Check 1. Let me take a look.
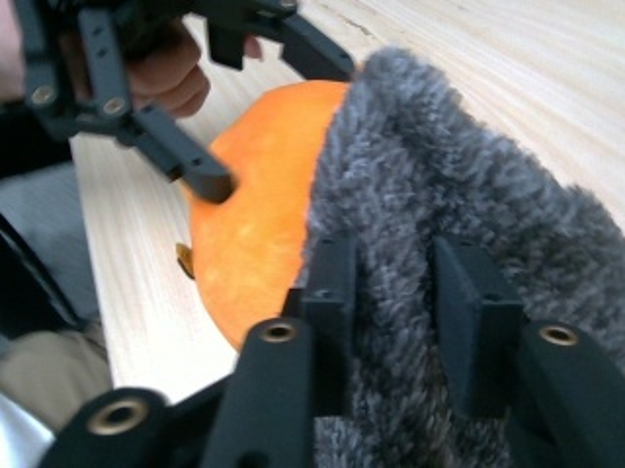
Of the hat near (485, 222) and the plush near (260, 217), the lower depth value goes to the hat.
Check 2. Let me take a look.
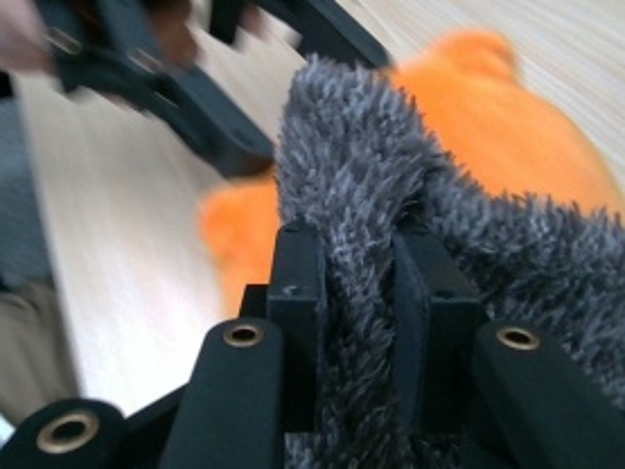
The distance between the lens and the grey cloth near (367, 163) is 95 mm.
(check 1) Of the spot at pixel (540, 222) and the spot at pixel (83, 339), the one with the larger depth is the spot at pixel (83, 339).
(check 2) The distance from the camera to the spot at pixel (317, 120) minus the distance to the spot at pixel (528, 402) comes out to 45 mm.
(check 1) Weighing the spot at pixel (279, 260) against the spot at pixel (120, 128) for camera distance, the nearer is the spot at pixel (279, 260).
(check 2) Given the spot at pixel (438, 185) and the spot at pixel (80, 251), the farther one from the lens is the spot at pixel (80, 251).
